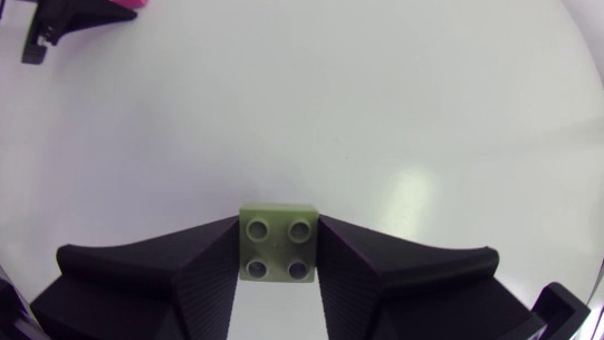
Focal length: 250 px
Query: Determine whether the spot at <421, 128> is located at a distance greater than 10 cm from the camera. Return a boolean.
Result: True
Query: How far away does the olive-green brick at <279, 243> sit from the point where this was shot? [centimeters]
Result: Close to 10.1 cm.
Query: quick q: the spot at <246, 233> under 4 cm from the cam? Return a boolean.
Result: False
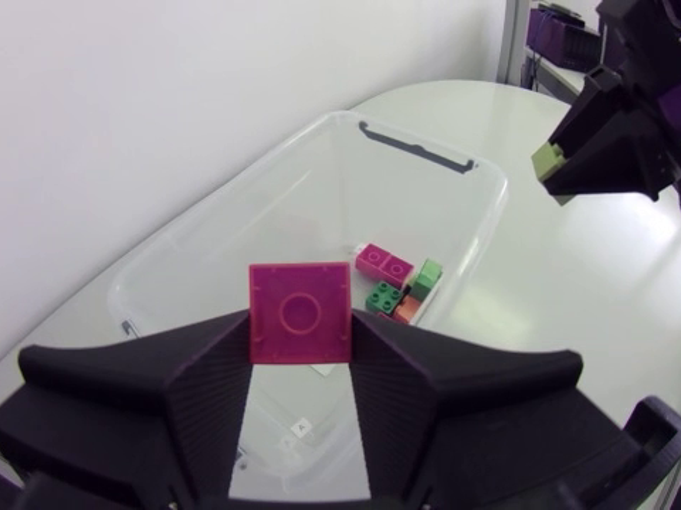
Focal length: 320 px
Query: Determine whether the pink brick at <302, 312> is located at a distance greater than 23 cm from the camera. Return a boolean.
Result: False
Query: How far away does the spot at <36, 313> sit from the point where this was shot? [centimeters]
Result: Close to 34.1 cm.
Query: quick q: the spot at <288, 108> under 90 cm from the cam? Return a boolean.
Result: True
